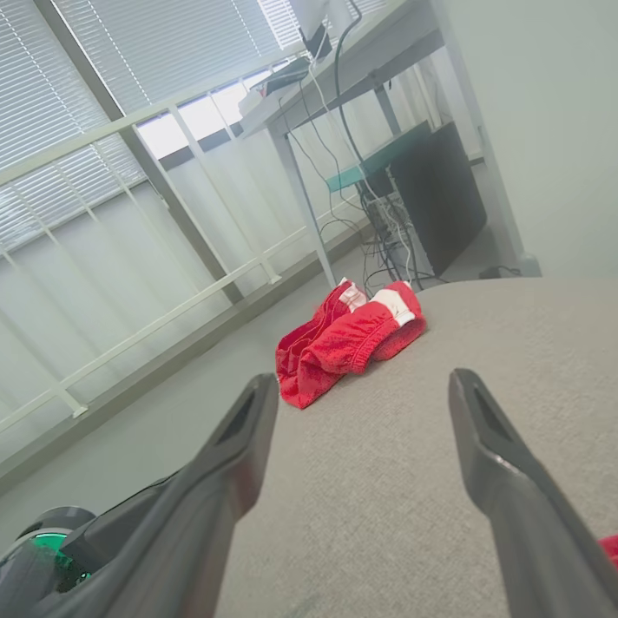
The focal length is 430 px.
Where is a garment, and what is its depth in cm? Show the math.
Position in the image: (376, 331)
Opposite edges: (333, 322), (364, 370)
Size in the image = √((364 − 333)² + (370 − 322)²) = 57 px
Actual size ≈ 6.7 cm
Distance from the camera = focal length × actual size ÷ size in the image = 430 × 6.7 ÷ 57 = 50.5 cm
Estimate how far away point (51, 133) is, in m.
1.918
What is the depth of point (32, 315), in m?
2.039
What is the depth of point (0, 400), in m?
2.026
